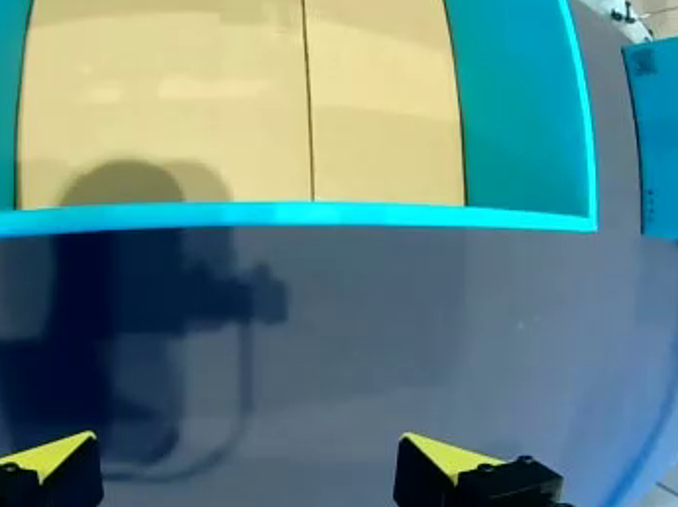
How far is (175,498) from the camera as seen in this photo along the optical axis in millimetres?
280

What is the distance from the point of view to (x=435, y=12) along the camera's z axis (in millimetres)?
340

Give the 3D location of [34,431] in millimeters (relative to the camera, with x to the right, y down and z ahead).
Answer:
(-226, 136, 231)

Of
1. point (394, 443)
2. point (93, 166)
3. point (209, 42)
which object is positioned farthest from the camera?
point (394, 443)

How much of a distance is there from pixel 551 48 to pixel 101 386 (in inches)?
16.13

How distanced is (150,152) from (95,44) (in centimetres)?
9.5

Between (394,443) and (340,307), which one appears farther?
(394,443)

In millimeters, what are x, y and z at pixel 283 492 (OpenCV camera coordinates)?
(-40, 208, 318)

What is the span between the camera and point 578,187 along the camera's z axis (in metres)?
0.24

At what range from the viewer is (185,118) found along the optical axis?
26.3cm

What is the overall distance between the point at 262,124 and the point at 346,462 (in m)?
0.29

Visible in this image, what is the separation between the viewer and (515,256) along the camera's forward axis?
400 mm

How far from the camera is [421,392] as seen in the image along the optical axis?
36.5 centimetres

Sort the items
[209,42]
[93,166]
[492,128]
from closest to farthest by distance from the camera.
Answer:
[93,166] → [209,42] → [492,128]

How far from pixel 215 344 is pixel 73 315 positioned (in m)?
0.11

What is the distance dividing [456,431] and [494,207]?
22.6 cm

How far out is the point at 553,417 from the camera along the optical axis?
1.525ft

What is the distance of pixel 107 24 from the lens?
233mm

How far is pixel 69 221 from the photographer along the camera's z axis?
0.401 feet

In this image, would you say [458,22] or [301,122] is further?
[458,22]

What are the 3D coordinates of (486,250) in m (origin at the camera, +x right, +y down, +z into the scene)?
(0.142, -0.004, 0.382)

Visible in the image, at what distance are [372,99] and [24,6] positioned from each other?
0.910ft

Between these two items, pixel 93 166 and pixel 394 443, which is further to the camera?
pixel 394 443
